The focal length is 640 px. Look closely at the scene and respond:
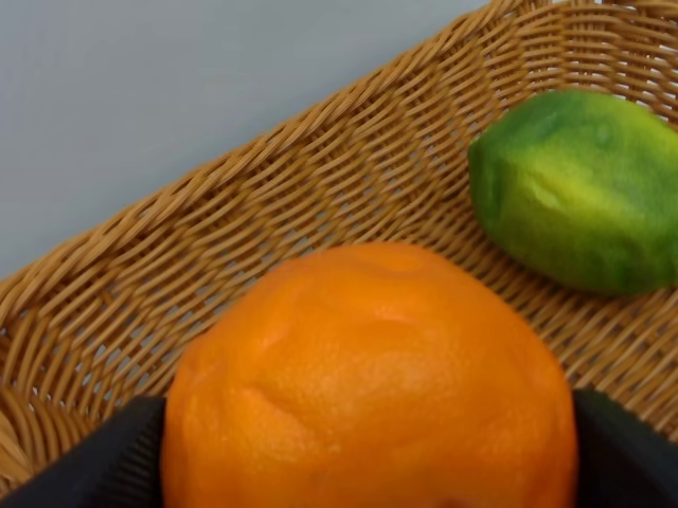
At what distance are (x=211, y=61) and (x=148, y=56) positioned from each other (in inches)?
1.22

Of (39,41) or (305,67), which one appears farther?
(305,67)

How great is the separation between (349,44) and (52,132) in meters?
0.159

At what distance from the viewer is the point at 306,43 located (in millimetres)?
330

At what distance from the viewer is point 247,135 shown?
339 mm

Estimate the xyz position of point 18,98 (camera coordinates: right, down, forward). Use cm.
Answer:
(-12.6, -6.0, 25.9)

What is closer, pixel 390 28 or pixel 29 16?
pixel 29 16

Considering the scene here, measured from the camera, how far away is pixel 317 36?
332 mm

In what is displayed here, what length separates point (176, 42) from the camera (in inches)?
11.22

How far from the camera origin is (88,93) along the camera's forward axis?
275mm

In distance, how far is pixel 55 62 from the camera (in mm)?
259

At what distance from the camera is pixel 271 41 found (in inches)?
12.46

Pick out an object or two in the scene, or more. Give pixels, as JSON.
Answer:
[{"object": "tan basket", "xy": [266, 212]}, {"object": "lime", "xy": [577, 191]}]

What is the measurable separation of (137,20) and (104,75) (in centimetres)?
2.7

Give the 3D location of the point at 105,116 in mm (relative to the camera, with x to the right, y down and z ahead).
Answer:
(-102, -58, 286)

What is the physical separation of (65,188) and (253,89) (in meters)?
0.102

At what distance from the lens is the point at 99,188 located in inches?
11.93
